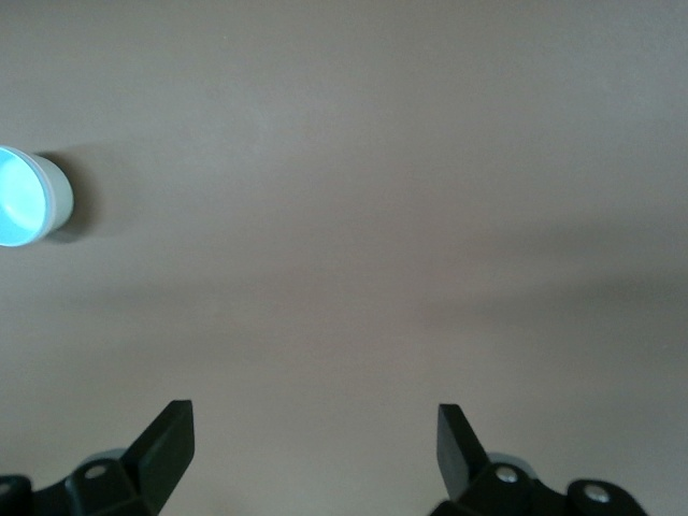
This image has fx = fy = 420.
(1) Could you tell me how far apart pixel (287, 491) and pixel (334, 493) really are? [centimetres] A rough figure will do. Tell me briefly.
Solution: Just about 7 centimetres.
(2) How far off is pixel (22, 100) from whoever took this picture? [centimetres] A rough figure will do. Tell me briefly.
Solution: 53 centimetres or so.
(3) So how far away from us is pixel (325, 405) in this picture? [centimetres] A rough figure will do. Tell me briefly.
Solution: Approximately 57 centimetres.
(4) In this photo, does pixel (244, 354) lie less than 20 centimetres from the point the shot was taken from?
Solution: No
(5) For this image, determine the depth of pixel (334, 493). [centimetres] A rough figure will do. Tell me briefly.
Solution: Depth: 60 centimetres.
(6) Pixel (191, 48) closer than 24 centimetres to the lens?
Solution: No
